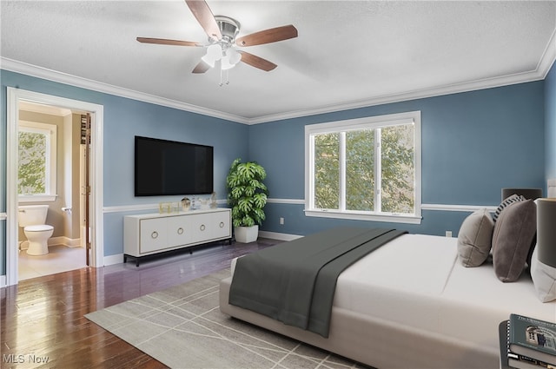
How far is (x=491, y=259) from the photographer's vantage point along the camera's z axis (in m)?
2.20

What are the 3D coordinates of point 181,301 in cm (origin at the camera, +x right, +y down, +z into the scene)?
(-93, 113, 291)

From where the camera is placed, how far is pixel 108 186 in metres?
4.30

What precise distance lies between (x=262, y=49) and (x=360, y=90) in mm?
1978

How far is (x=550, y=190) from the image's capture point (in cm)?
322

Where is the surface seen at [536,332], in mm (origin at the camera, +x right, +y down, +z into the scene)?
(897, 515, 1050)

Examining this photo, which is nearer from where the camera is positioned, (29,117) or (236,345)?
(236,345)

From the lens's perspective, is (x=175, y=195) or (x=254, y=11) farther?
(x=175, y=195)

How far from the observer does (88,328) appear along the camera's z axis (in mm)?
2391

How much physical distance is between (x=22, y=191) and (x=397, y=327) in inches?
253

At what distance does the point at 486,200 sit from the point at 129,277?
4763 mm

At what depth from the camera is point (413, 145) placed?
4711 millimetres

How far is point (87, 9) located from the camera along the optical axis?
237cm

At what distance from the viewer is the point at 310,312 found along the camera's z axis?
1983 mm

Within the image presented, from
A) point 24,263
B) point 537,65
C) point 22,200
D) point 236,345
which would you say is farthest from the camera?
point 22,200

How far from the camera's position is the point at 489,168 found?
4.08 metres

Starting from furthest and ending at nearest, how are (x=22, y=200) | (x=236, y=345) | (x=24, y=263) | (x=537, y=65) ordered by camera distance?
1. (x=22, y=200)
2. (x=24, y=263)
3. (x=537, y=65)
4. (x=236, y=345)

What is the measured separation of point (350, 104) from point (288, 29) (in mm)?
3196

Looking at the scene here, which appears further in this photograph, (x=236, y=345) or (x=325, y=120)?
(x=325, y=120)

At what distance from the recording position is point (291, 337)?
216cm

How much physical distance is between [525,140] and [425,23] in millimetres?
2442

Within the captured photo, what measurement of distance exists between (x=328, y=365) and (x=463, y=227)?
1366 mm

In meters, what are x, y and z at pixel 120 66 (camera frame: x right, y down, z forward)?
(-1.84, -1.38, 3.53)
